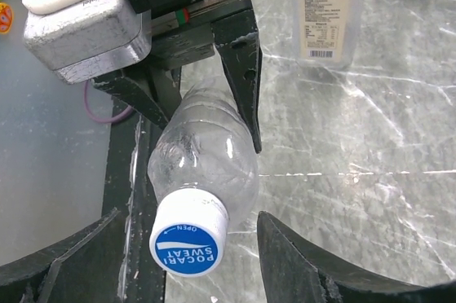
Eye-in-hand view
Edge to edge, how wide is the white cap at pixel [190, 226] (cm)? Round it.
3 cm.
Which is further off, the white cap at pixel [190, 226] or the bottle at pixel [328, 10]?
The bottle.
